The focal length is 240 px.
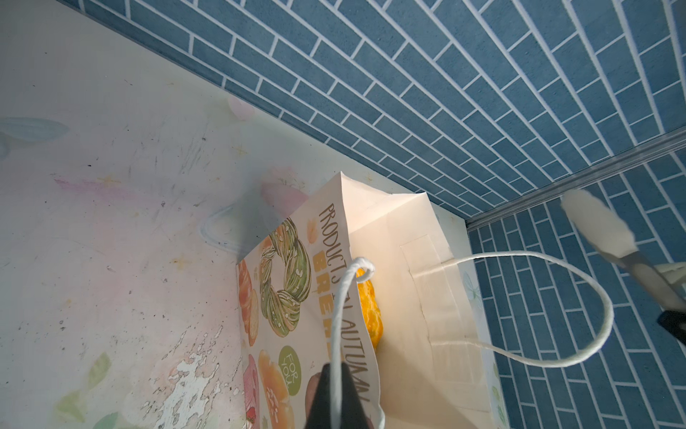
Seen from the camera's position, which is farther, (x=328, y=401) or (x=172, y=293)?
(x=172, y=293)

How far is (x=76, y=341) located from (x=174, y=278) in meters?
0.106

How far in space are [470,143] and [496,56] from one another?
0.694 ft

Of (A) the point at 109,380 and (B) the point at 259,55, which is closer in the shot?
(A) the point at 109,380

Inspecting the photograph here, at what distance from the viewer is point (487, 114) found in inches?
21.80

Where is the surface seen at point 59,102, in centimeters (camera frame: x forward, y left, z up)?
(32.3, 37.0, 16.4)

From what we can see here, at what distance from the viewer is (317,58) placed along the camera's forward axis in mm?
463

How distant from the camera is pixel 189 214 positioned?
36.5 centimetres

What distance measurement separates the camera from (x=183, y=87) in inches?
17.01

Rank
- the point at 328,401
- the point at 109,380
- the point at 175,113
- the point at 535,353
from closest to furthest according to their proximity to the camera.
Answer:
1. the point at 328,401
2. the point at 109,380
3. the point at 175,113
4. the point at 535,353

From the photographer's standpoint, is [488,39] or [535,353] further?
[535,353]

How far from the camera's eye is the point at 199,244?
360 mm

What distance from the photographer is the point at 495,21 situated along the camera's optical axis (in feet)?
1.320

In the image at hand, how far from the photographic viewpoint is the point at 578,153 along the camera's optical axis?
652 mm

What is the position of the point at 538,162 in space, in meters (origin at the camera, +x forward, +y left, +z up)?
(0.685, -0.584, 0.184)

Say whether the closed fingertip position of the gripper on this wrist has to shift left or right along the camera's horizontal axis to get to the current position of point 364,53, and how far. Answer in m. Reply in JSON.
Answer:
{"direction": "right", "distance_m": 0.057}

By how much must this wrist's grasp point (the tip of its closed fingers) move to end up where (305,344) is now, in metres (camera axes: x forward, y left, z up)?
(0.099, 0.023, -0.034)

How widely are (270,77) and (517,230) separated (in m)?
0.872

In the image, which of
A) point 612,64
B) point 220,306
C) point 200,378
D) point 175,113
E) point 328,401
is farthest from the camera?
point 612,64

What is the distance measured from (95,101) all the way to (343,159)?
455mm

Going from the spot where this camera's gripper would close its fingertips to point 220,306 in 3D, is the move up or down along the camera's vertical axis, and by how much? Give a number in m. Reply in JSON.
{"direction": "down", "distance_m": 0.050}

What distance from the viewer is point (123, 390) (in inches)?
10.48

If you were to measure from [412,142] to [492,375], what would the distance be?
67.9 centimetres

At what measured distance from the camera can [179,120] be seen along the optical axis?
407mm

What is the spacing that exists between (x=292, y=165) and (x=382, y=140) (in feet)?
0.858

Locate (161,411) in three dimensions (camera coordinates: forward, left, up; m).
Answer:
(0.278, 0.202, -0.195)

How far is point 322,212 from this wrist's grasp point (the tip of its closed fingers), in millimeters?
106
